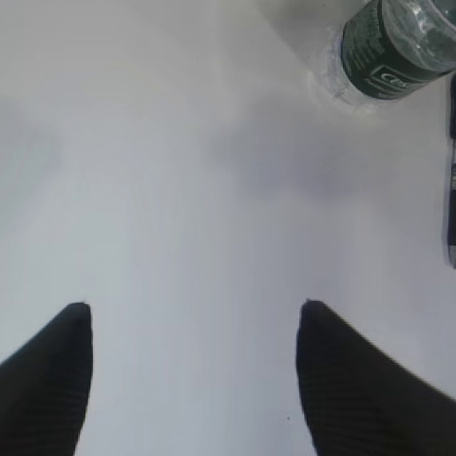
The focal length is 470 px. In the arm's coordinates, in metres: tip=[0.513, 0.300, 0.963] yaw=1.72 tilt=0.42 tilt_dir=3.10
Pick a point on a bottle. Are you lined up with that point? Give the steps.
Bottle: pixel (414, 44)
Going straight down, the gripper lands at: (166, 273)
Error right in the image ≈ 0.118 m
Error up in the image ≈ 0.121 m
Image right, in the arm's axes = (cos(yaw), sin(yaw)) = (cos(1.72), sin(1.72)) = (-0.149, 0.989)
Image up, in the arm's axes = (-sin(yaw), cos(yaw)) = (-0.989, -0.149)
Move = error right × image right + error up × image up = 0.118 × (-0.149, 0.989) + 0.121 × (-0.989, -0.149) = (-0.137, 0.099) m
New position = tip + move = (0.513, 0.300) + (-0.137, 0.099) = (0.376, 0.399) m
Distance to move = √((-0.137)² + 0.099²) = 0.169 m
Lined up (within 0.02 m)? 0.169 ≥ 0.02, so no
